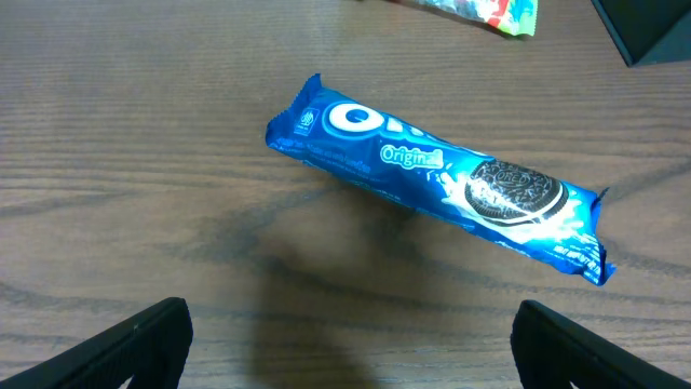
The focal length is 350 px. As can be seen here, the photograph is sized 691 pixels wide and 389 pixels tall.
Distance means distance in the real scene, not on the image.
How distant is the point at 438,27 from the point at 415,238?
16.5 centimetres

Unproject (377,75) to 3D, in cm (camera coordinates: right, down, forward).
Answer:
(2.0, -8.5, 24.7)

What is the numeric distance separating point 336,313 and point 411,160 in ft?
0.30

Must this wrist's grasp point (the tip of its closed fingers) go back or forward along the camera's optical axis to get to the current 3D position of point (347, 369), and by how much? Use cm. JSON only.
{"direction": "forward", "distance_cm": 8.4}

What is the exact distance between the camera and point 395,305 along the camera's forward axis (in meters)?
0.19

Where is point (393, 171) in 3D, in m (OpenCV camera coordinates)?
(0.023, -0.012, 0.180)

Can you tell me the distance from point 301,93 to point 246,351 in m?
0.15

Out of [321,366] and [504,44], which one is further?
[504,44]

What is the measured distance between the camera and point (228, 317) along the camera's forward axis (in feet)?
0.62

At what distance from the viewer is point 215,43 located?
0.851ft

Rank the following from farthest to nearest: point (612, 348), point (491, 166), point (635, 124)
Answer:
point (635, 124)
point (491, 166)
point (612, 348)

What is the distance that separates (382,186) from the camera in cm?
18.7

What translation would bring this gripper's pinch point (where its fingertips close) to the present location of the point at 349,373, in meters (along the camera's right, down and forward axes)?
(0.001, 0.057, 0.083)

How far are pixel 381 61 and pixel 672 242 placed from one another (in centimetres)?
21.1

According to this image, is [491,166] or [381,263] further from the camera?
[381,263]

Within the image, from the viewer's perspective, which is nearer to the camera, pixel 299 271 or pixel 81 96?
pixel 299 271

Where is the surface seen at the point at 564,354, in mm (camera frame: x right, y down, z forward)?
(46, 34, 74)

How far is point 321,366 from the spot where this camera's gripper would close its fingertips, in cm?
10.2

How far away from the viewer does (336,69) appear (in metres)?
0.25

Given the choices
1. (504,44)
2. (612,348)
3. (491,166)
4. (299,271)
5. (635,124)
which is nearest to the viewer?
(612,348)

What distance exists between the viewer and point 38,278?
19.9 centimetres

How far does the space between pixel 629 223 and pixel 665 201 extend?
0.03 meters

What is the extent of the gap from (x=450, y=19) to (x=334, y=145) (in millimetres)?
158

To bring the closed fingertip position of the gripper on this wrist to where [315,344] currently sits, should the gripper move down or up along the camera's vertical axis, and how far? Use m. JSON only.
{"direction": "down", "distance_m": 0.044}

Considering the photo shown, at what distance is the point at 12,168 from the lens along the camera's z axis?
224mm

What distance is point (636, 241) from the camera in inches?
7.90

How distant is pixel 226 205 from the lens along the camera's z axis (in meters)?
0.21
